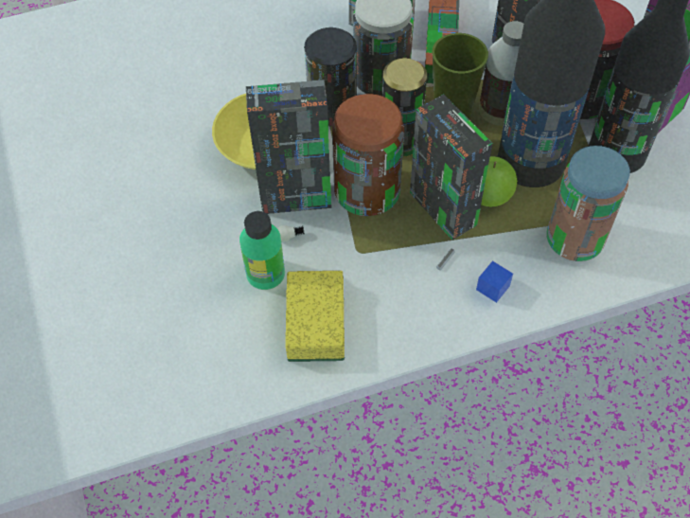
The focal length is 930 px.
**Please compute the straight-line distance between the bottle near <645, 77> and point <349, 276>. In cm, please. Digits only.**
40.9

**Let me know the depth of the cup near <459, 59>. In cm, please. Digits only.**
121.0

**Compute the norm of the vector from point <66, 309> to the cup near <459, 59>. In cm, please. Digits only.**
58.8

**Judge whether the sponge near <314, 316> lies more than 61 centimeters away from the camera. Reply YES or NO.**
YES.

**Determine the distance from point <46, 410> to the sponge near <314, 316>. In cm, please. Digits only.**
31.5

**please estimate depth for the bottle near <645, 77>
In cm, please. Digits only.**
104.8

